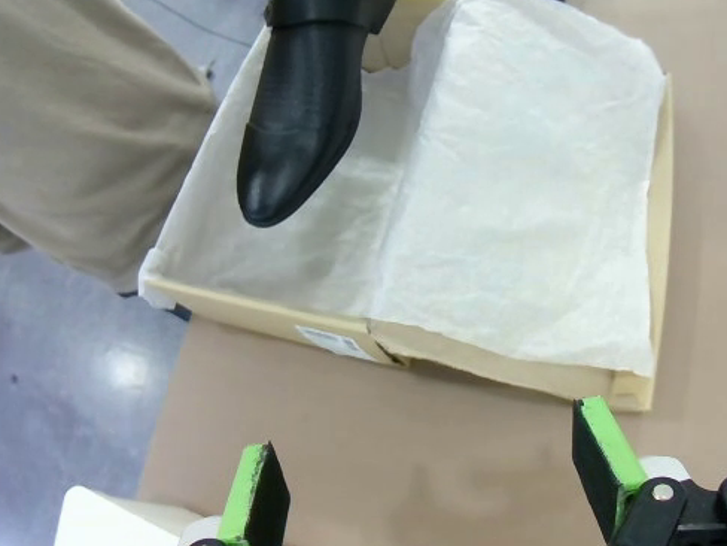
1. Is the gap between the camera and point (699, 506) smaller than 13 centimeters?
Yes.
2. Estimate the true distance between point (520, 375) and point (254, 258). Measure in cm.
Around 29.8 centimeters.
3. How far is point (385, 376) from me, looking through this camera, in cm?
Around 47.5 centimeters.
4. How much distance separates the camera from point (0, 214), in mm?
Around 550 millimeters.
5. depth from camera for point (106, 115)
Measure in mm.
Around 574 millimeters.
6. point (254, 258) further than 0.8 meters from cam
No.
